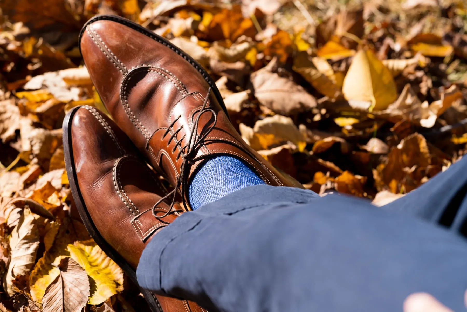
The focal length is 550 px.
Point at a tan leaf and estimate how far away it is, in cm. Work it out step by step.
Pixel: (22, 249)
Edge pixels: (9, 295), (30, 211)
Apparent size = √((30 - 9)² + (295 - 211)²) = 87 px
True size ≈ 7.8 cm
Depth = focal length × true size / apparent size = 550 × 7.8 / 87 = 49.3 cm
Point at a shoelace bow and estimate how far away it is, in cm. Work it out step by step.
Pixel: (186, 156)
Edge pixels: (162, 221), (209, 88)
Apparent size = √((209 - 162)² + (221 - 88)²) = 141 px
True size ≈ 13.6 cm
Depth = focal length × true size / apparent size = 550 × 13.6 / 141 = 53.0 cm
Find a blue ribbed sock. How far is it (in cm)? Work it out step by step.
Pixel: (220, 180)
Edge pixels: (189, 193), (249, 169)
Apparent size = √((249 - 189)² + (193 - 169)²) = 65 px
True size ≈ 6.1 cm
Depth = focal length × true size / apparent size = 550 × 6.1 / 65 = 51.6 cm
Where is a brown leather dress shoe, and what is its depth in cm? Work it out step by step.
Pixel: (164, 101)
Edge pixels: (85, 24), (294, 185)
Apparent size = √((294 - 85)² + (185 - 24)²) = 264 px
True size ≈ 27.8 cm
Depth = focal length × true size / apparent size = 550 × 27.8 / 264 = 57.9 cm
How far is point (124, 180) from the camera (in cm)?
55.2
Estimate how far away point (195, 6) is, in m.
0.72
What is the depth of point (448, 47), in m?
0.72
